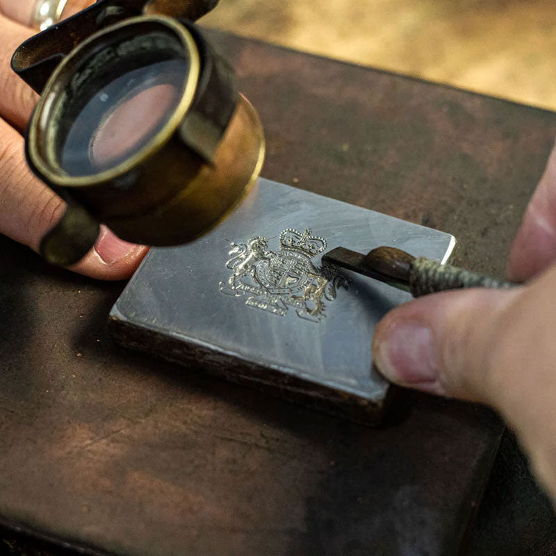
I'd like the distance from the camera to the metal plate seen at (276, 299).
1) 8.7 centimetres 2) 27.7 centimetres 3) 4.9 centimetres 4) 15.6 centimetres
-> 2) 27.7 centimetres
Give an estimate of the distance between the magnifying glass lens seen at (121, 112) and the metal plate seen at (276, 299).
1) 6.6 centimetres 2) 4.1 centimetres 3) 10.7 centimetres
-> 1) 6.6 centimetres
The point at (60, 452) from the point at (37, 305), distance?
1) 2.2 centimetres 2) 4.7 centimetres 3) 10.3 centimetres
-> 2) 4.7 centimetres
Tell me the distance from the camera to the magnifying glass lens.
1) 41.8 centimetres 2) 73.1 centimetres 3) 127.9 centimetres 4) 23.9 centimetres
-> 4) 23.9 centimetres
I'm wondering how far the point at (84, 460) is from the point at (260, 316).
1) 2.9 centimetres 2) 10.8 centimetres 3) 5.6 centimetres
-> 3) 5.6 centimetres
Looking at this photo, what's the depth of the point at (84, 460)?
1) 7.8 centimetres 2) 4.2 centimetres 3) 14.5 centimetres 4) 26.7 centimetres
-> 4) 26.7 centimetres
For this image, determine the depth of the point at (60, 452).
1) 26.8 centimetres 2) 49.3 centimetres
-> 1) 26.8 centimetres
